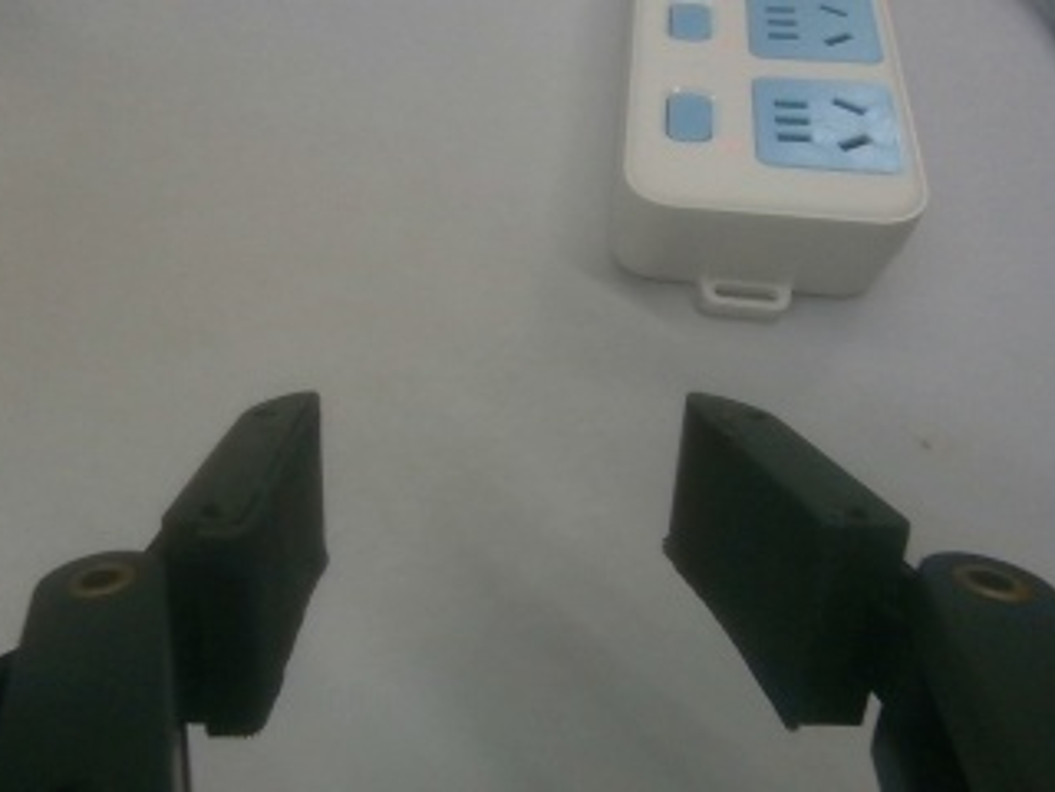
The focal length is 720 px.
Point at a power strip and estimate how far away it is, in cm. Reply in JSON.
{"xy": [769, 199], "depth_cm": 16.8}
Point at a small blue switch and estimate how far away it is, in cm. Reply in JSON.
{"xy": [687, 107], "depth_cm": 18.6}
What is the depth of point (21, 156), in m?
0.235
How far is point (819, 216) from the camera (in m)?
0.167
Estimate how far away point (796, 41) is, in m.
0.196
